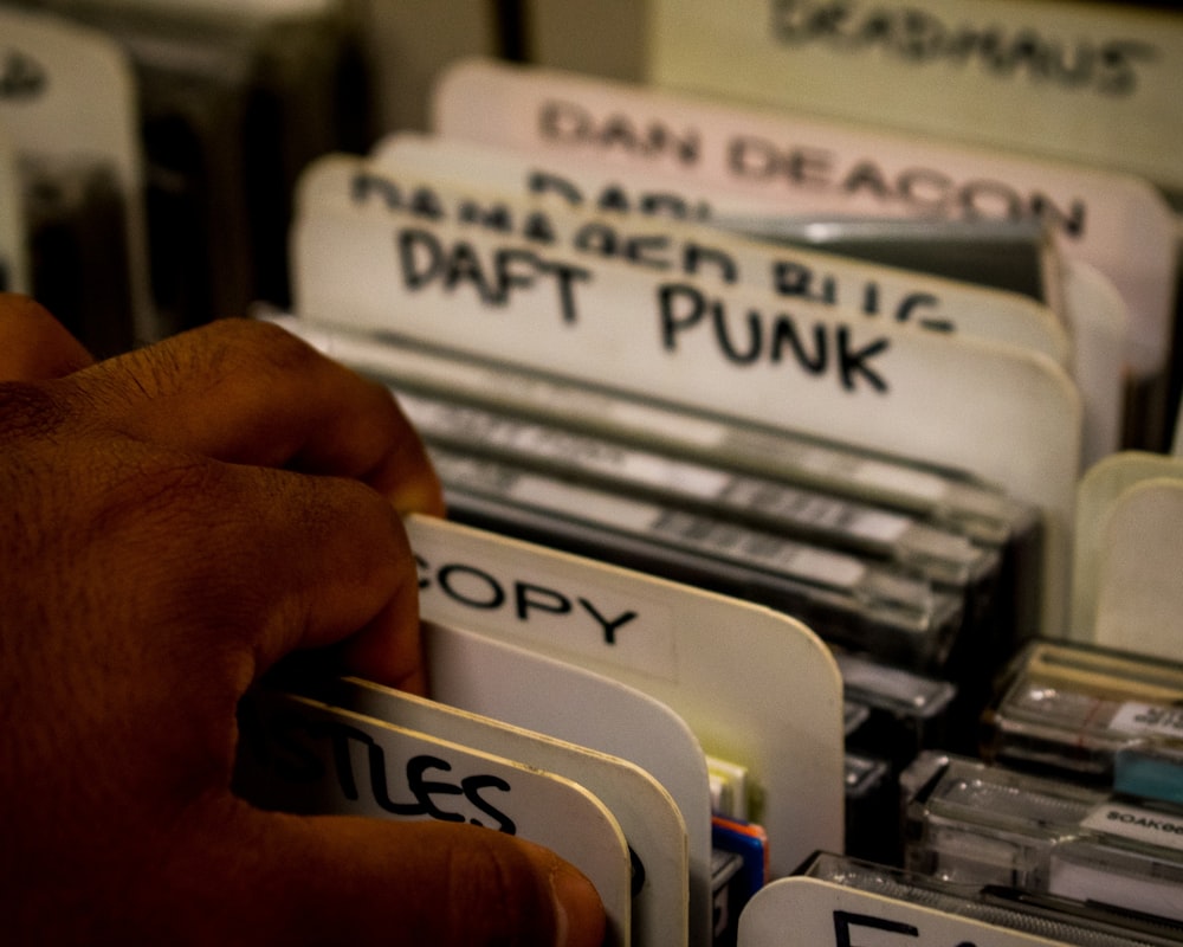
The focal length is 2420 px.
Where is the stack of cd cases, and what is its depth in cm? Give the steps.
Position in the image: (722, 503)
Endpoints: (290, 326), (1012, 604)
Apparent size = sqrt((1012 - 290)**2 + (604 - 326)**2) = 774 px
Physical size ~ 13.0 cm
Distance from the camera = focal length * physical size / apparent size = 2420 * 13.0 / 774 = 40.6 cm
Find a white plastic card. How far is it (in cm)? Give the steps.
Position in the image: (708, 354)
Endpoints: (293, 242), (1074, 449)
Apparent size = sqrt((1074 - 293)**2 + (449 - 242)**2) = 808 px
Physical size ~ 14.3 cm
Distance from the camera = focal length * physical size / apparent size = 2420 * 14.3 / 808 = 42.8 cm
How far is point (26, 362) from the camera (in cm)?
35.4
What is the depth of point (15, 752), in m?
0.301
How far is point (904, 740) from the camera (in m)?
0.375
